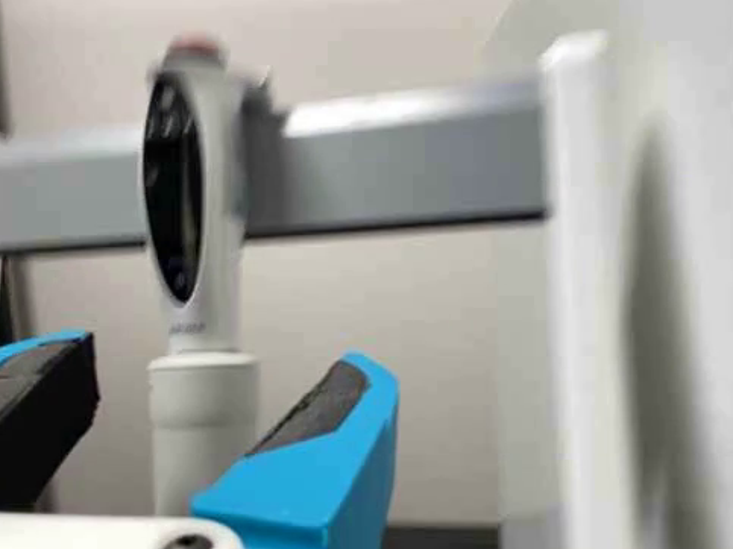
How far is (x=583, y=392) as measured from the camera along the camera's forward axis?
0.647 ft

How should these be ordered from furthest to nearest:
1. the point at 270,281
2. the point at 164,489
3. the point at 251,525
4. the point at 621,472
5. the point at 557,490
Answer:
1. the point at 270,281
2. the point at 557,490
3. the point at 164,489
4. the point at 621,472
5. the point at 251,525

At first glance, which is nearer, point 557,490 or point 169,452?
point 169,452

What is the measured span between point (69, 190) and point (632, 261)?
0.754 feet

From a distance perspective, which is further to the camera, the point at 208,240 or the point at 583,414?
the point at 208,240

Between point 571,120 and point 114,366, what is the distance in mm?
866

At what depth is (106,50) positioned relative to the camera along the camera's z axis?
0.951 metres

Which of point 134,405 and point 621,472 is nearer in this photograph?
point 621,472

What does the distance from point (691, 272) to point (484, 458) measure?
0.626 m

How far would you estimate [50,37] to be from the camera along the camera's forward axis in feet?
3.205

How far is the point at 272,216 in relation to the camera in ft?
0.823

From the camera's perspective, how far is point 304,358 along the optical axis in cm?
86.9

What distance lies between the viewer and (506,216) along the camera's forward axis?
22.7 centimetres

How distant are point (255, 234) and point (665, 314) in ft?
0.504

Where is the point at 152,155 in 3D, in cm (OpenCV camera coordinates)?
(-7.3, -4.1, 23.6)

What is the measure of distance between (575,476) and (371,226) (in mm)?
110

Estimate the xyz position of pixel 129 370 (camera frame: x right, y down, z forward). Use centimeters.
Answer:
(-33.1, 13.7, 94.7)

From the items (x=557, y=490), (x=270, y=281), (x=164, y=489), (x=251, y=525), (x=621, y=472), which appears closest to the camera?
(x=251, y=525)

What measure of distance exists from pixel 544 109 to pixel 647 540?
17.3cm

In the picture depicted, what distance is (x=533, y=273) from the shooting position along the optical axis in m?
0.402

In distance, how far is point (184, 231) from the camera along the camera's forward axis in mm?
230

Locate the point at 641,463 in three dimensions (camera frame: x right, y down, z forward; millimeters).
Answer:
(110, 76, 259)

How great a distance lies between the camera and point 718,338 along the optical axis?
0.199 meters
